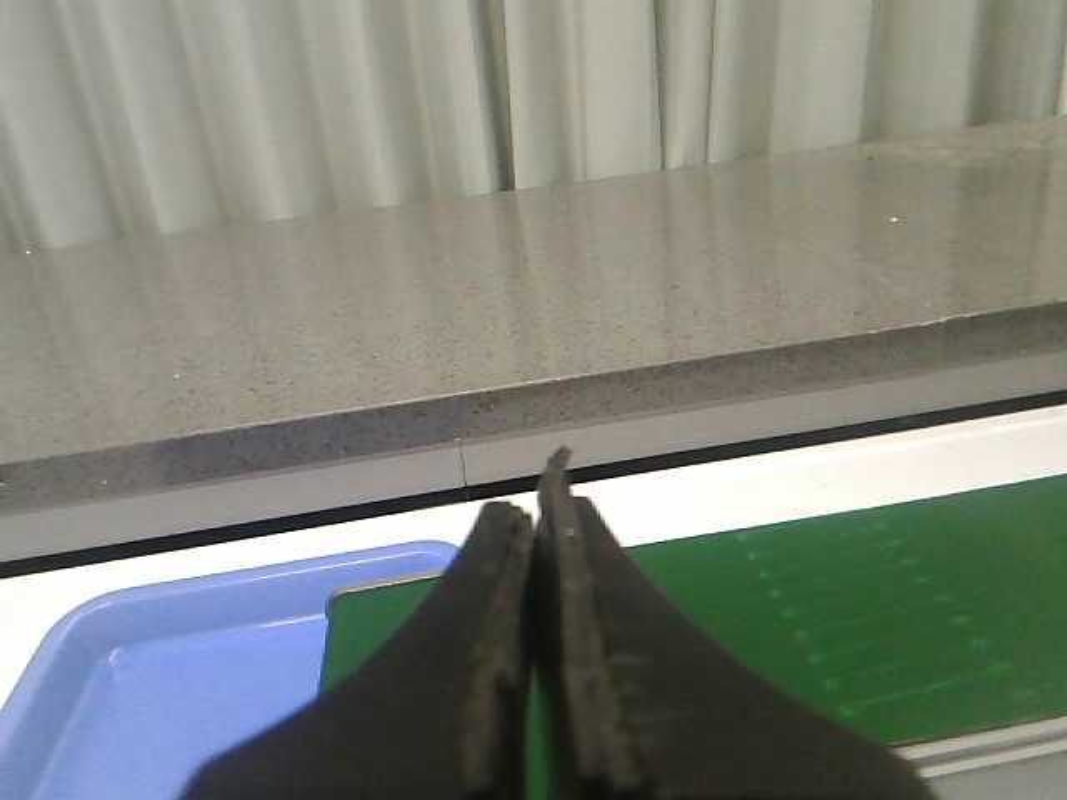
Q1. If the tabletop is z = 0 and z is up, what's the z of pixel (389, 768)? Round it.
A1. about 32 cm

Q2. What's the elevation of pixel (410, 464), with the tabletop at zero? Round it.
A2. about 4 cm

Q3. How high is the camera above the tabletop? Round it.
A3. about 37 cm

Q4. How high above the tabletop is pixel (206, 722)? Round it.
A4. about 0 cm

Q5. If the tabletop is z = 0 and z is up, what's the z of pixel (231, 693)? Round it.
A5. about 0 cm

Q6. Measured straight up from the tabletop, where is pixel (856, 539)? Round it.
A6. about 8 cm

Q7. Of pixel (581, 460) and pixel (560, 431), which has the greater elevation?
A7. pixel (560, 431)

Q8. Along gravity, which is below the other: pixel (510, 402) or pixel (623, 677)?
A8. pixel (510, 402)

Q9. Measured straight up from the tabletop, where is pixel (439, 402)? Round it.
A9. about 9 cm

